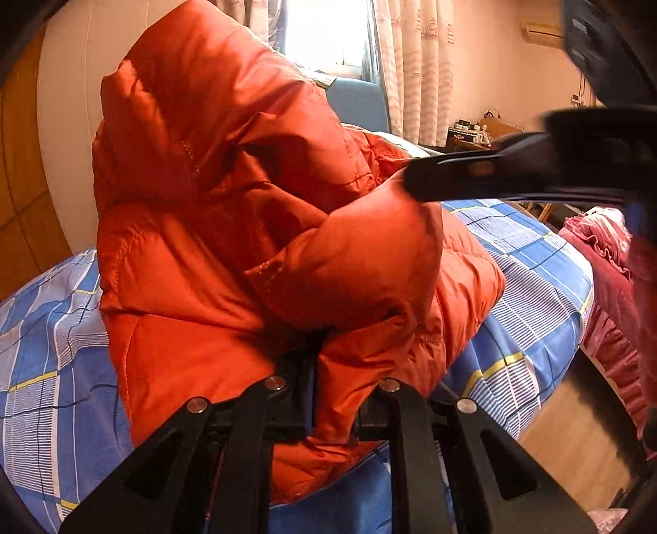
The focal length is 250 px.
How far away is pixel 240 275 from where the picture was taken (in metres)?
0.115

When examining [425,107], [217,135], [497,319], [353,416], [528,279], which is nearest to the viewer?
[353,416]

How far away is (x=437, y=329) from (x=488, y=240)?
34.1 cm

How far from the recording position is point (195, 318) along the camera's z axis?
0.112 metres

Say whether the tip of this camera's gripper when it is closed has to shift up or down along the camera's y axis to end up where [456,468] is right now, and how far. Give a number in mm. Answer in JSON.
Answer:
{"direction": "down", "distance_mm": 22}

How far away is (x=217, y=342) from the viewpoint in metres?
0.108

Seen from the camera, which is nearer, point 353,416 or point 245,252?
point 353,416

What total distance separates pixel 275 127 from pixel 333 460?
0.132 m

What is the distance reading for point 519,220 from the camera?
17.47 inches

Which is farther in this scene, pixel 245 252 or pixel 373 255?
pixel 245 252

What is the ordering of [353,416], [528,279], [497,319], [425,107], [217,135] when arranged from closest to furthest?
[353,416], [217,135], [497,319], [528,279], [425,107]

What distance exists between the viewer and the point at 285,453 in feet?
0.231

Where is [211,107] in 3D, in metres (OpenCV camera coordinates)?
(-0.054, -0.078, 0.089)

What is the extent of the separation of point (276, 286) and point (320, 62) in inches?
65.25

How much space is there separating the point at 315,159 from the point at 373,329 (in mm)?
70

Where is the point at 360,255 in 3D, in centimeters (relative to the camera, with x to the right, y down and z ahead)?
(1.1, -0.6, 8.1)

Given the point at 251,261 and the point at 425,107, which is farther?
the point at 425,107

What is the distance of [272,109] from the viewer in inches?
3.68

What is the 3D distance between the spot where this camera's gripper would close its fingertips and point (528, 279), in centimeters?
31.8

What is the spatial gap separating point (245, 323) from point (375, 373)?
6.4 centimetres

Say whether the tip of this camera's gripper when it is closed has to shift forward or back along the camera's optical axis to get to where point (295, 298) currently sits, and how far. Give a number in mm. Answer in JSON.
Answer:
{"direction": "back", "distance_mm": 38}

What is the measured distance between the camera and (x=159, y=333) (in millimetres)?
106

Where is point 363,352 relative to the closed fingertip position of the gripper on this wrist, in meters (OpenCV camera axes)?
(0.013, -0.008, -0.046)

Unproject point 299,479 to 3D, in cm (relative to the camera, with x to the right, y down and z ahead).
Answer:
(-1.0, 7.5, 7.0)

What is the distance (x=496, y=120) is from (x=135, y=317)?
2529 mm

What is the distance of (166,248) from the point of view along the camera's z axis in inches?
4.57

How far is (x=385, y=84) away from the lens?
1.099m
